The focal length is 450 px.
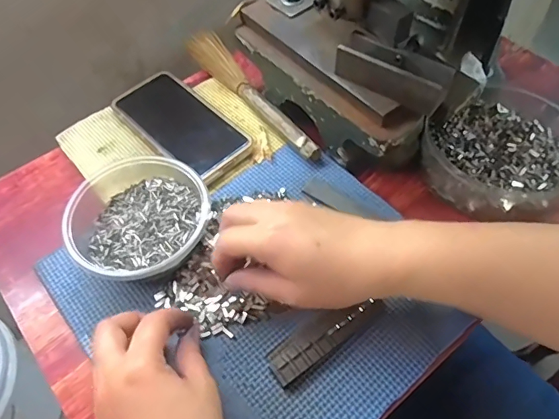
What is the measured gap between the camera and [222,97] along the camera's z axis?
49.8 cm

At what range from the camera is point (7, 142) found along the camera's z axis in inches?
25.74

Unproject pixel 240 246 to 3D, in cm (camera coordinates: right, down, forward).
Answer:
(-2.6, 2.4, 29.8)

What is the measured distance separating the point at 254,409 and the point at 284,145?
9.77 inches

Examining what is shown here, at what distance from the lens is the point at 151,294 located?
368 millimetres

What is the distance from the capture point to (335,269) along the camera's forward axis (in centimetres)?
28.3

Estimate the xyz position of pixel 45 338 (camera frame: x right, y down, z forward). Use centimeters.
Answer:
(-18.8, 10.4, 35.8)

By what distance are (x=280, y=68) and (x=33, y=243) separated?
28.2cm

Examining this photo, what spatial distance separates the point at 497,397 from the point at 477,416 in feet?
0.087

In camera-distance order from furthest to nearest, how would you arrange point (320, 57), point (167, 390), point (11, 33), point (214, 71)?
point (11, 33) → point (214, 71) → point (320, 57) → point (167, 390)

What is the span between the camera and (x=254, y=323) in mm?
351

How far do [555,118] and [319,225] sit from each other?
0.297 m

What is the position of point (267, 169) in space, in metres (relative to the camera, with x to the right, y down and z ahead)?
(-0.012, -0.039, 0.439)

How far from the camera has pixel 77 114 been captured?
26.23 inches

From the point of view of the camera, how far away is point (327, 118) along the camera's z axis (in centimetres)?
40.9

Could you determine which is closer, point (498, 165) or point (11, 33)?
point (498, 165)

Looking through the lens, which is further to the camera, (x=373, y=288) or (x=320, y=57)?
(x=320, y=57)

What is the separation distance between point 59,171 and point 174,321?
0.244 meters

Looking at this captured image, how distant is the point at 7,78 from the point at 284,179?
1.465 ft

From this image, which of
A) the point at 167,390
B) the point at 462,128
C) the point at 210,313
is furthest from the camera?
the point at 462,128

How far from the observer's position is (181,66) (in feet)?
2.151

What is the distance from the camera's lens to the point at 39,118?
65.3 cm

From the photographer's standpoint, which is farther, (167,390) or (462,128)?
(462,128)
